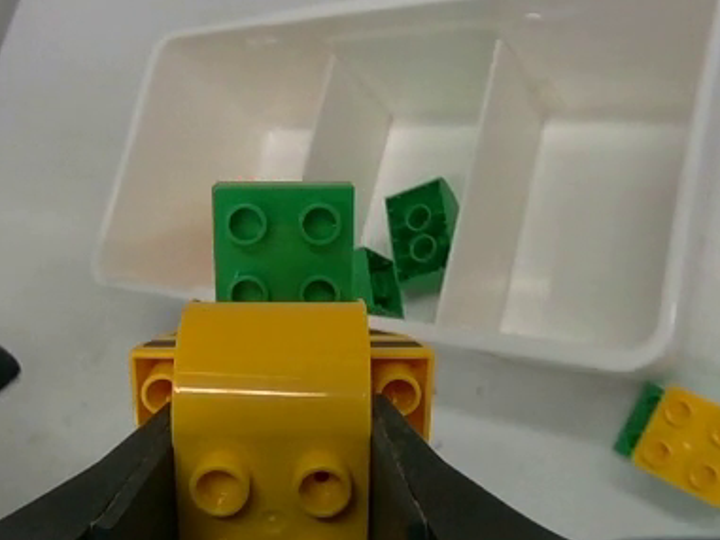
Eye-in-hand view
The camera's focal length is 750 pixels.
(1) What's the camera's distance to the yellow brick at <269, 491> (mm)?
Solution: Roughly 118 mm
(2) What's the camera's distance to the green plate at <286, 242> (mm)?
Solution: Roughly 164 mm
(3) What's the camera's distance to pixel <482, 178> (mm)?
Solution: Roughly 316 mm
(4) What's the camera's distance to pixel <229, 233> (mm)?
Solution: Roughly 160 mm
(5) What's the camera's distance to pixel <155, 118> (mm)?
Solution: Roughly 400 mm
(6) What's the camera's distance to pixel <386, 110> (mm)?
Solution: Roughly 408 mm
